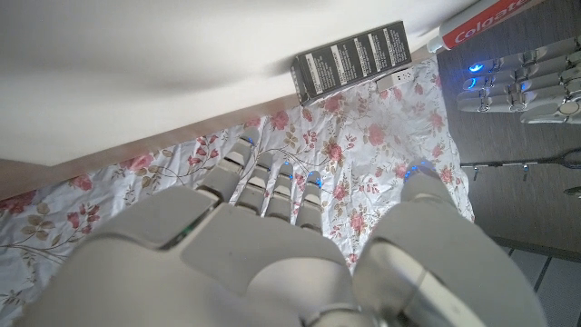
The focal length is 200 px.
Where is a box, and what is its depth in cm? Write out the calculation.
Location: (359, 58)
Edges: (294, 82), (406, 44)
Apparent size = sqrt((406 - 294)^2 + (82 - 44)^2) = 118 px
Real size ≈ 13.4 cm
Distance = focal length * real size / apparent size = 200 * 13.4 / 118 = 22.7 cm
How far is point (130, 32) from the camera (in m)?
0.099
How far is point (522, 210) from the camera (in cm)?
175.0
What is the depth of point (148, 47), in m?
0.114
